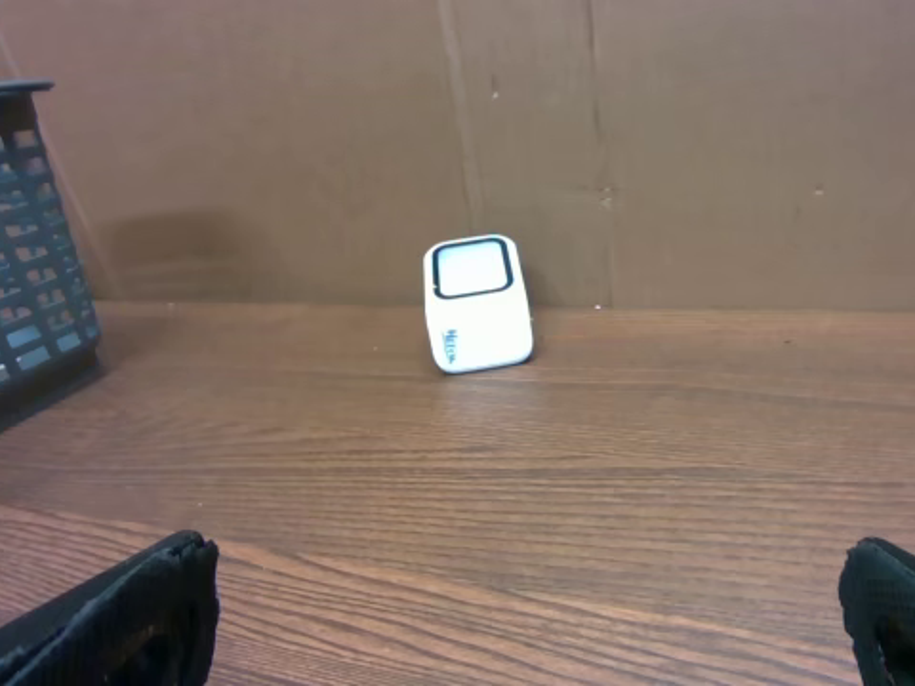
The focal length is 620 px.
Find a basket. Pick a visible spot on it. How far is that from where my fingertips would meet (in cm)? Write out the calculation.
Where the fingertips would meet: at (545, 567), depth ≈ 9.5 cm
Basket: at (21, 326), depth ≈ 55.0 cm
Ahead = object depth - fingertip depth = 55.0 - 9.5 = 45.5 cm
Right of the fingertips ≈ -47.2 cm
Down from the fingertips ≈ -4.7 cm
Straight-line distance = √(ahead² + right² + down²) = √(45.5² + (-47.2)² + (-4.7)²) = 65.7 cm
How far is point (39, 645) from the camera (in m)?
0.062
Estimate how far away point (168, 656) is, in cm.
8.3
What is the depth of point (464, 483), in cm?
41.0
